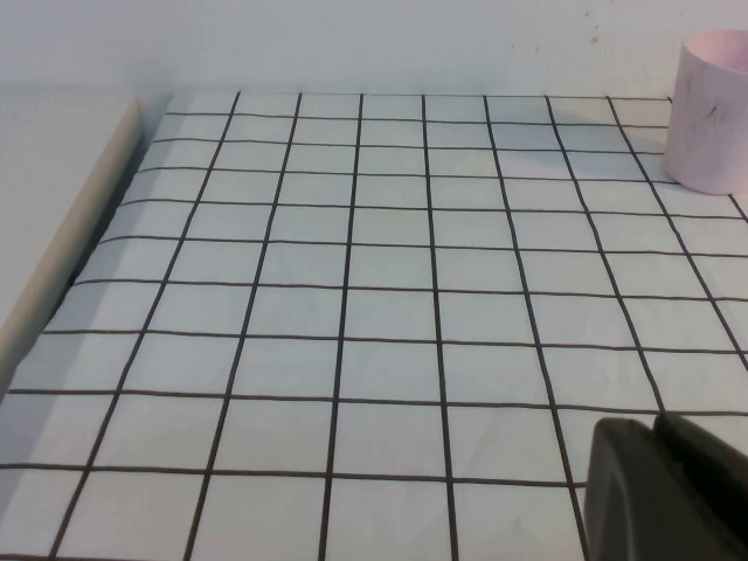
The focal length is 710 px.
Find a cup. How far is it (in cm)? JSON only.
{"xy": [713, 111], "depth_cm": 44.4}
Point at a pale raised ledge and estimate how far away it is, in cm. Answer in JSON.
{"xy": [59, 234], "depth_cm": 43.6}
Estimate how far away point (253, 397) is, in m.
0.338
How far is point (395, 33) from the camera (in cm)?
56.4
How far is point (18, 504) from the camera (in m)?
0.293
